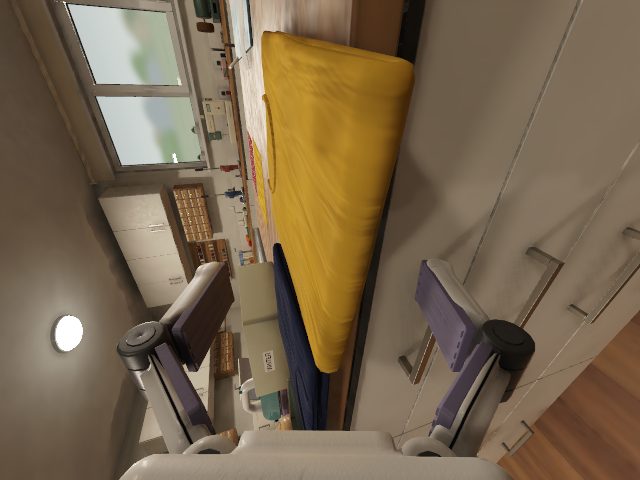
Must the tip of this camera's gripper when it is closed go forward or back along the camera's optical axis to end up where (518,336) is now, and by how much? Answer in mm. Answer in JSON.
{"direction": "back", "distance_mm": 52}

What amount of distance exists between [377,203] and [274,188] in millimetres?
219

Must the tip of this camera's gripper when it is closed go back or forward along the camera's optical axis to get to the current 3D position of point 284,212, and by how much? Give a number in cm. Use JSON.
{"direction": "forward", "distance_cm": 14.0}

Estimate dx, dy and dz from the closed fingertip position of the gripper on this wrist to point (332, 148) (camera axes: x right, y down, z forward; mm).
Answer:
(4, -62, -16)

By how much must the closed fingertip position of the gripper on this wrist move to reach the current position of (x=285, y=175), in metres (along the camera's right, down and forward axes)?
(-0.033, -0.079, 0.100)

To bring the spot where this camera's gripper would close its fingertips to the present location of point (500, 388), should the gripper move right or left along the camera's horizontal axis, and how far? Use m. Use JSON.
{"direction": "right", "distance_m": 0.052}

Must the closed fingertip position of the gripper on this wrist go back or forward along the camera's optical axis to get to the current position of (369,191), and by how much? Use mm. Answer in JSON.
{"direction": "back", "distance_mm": 26}

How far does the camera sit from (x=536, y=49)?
187mm

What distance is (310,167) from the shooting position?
156 mm

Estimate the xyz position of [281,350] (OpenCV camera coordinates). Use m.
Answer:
(-0.095, 0.272, 0.639)

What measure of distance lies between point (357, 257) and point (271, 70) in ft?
0.66

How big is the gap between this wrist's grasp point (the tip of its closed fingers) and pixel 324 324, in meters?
0.06

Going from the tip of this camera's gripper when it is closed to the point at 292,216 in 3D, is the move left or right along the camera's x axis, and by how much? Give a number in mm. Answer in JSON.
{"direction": "left", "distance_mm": 26}

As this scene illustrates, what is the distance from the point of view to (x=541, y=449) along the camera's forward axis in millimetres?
952

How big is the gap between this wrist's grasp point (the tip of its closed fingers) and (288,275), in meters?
0.28

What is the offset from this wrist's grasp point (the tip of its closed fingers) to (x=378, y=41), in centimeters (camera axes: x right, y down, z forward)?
(3.0, -12.8, 0.5)

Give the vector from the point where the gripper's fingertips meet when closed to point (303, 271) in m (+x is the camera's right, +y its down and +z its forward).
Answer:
(-0.016, 0.007, 0.089)

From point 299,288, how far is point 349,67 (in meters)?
0.20

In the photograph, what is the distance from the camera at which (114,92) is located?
256.9 cm

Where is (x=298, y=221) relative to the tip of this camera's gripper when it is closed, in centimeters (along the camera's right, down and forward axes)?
(-1.9, -3.6, 7.6)
